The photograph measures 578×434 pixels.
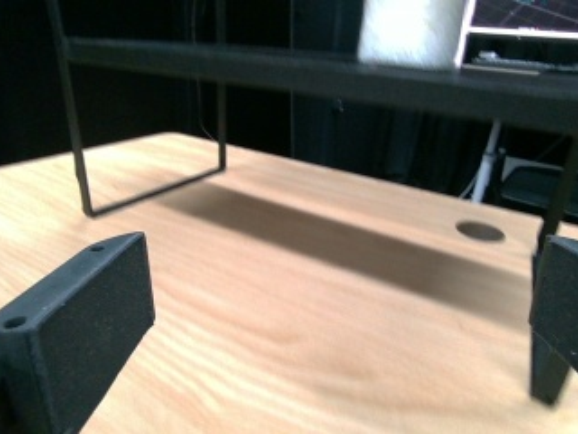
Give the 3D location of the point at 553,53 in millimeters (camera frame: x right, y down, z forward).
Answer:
(990, -612, 1418)

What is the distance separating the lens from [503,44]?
1.489 meters

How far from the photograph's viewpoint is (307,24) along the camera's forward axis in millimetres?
1368

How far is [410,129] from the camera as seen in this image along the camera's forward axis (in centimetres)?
176.8

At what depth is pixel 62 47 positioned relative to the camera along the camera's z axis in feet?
1.108

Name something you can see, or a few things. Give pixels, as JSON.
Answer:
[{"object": "wooden counter", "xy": [284, 299]}, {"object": "black shelf", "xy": [356, 82]}]

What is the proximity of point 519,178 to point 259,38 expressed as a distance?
0.968 m

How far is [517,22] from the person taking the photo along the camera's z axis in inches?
55.27

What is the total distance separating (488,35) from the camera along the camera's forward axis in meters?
1.477

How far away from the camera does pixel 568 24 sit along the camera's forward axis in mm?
1341

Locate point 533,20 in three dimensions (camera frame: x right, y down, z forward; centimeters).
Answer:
(89.1, -71.3, 138.1)

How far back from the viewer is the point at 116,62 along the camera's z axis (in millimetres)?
315
